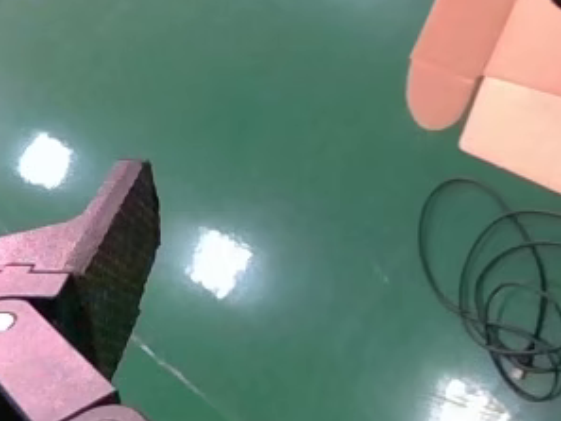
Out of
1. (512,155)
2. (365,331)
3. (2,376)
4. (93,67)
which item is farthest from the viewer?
(93,67)

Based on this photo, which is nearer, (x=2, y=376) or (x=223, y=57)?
(x=2, y=376)

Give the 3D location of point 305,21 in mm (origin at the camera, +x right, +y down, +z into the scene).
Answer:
(48, -354, 1521)

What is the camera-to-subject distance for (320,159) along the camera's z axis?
145.0cm

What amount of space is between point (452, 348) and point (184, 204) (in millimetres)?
665

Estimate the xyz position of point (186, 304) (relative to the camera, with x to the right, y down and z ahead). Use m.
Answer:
(-0.175, 0.178, 1.625)

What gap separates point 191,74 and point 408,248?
2.155 feet

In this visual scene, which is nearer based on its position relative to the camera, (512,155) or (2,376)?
(2,376)

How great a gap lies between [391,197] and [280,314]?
0.976ft

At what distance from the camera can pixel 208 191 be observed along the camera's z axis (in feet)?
5.336

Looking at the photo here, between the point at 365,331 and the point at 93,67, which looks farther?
the point at 93,67

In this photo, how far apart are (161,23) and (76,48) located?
1.003 feet

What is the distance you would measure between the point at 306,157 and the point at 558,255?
504 millimetres

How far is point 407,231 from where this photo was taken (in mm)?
1308

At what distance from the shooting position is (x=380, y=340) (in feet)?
4.310

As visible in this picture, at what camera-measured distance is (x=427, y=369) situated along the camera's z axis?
1.251 m

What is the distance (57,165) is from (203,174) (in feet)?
1.611

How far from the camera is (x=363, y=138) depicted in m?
1.393

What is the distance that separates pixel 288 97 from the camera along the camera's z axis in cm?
152.2

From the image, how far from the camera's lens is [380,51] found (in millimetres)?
1395

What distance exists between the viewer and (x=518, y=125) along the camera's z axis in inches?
16.55

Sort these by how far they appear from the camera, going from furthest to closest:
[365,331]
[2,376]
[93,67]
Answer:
[93,67] → [365,331] → [2,376]

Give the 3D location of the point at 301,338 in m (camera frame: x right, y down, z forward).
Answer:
(0.039, 0.216, 1.420)
